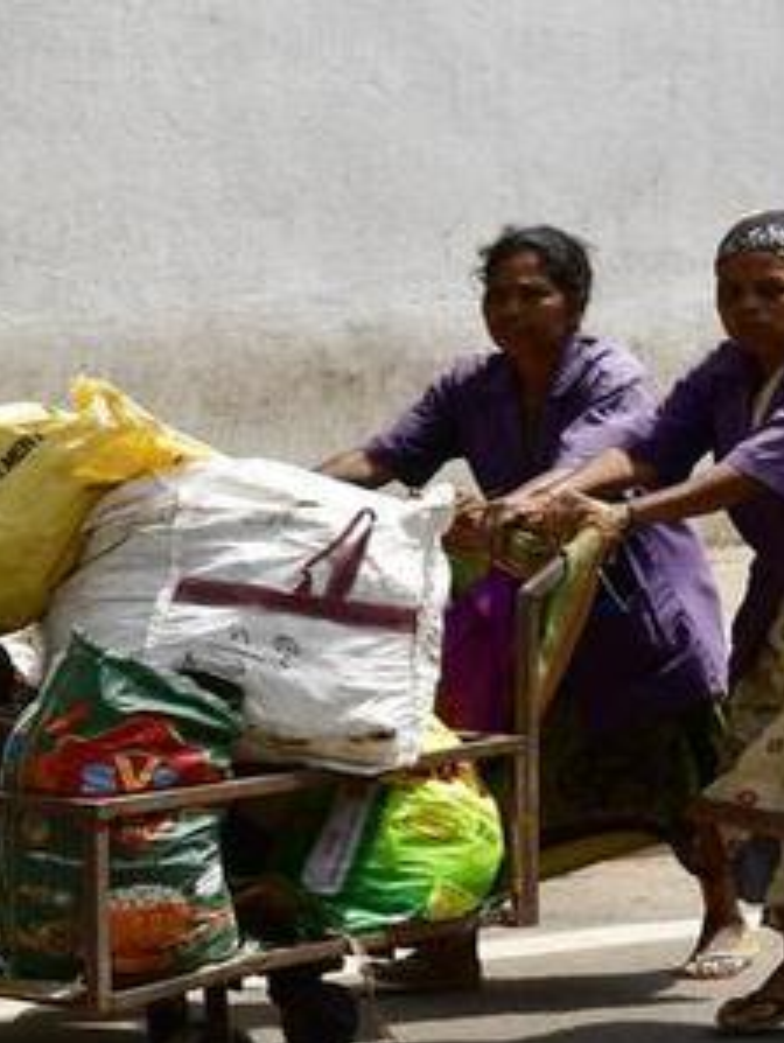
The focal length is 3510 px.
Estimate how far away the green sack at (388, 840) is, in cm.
597.3
